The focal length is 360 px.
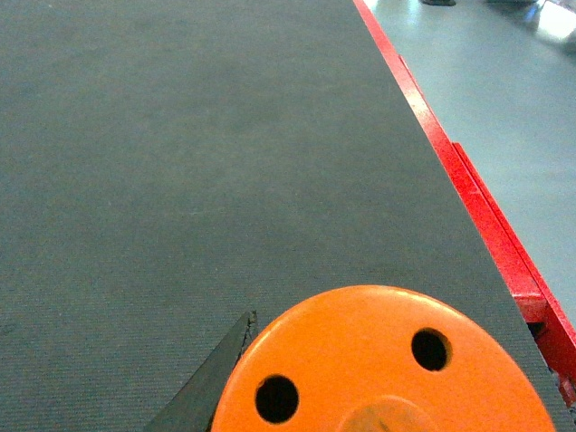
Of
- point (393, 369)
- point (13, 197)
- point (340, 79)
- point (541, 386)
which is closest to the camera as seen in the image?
point (393, 369)

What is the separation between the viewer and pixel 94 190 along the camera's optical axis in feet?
1.211

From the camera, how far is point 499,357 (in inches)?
2.68

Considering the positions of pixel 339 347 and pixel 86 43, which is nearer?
pixel 339 347

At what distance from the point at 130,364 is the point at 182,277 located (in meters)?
0.074

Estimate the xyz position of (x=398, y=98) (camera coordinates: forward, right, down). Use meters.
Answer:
(0.531, 0.162, -0.172)

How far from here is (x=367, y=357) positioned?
69 mm

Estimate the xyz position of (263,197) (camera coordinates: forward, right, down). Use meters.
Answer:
(0.366, -0.025, -0.018)

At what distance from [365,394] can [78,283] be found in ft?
0.950

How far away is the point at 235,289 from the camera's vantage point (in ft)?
0.948

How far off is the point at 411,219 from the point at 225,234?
0.178 metres

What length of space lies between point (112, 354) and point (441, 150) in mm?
400

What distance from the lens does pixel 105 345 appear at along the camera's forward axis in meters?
0.255

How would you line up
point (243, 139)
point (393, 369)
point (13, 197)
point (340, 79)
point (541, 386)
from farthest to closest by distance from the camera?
1. point (340, 79)
2. point (243, 139)
3. point (13, 197)
4. point (541, 386)
5. point (393, 369)

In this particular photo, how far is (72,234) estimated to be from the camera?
0.327 metres

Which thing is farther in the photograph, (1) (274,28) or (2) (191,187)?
(1) (274,28)

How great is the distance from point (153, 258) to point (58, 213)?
0.116 metres

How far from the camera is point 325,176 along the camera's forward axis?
0.394 meters

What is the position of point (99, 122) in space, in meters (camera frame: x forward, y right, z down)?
(0.461, -0.238, -0.118)

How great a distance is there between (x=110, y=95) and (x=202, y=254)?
33.4 centimetres

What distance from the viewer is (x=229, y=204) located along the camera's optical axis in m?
0.358

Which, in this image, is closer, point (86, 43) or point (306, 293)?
point (306, 293)

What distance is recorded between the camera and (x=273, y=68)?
0.588 m
